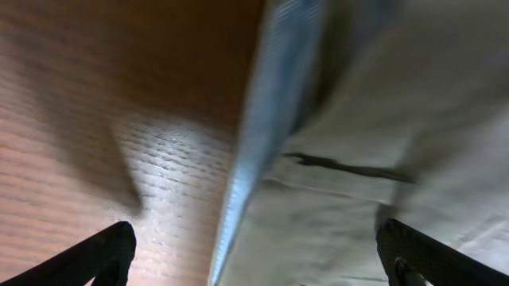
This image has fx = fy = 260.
The cloth near <374, 198> is the target. How far do I shift sideways and vertically to align (metres)?
Answer:
0.051 m to the right and 0.004 m up
What's the distance to the cloth near <374, 198> from the camera position (metres)?
Answer:
about 0.109 m
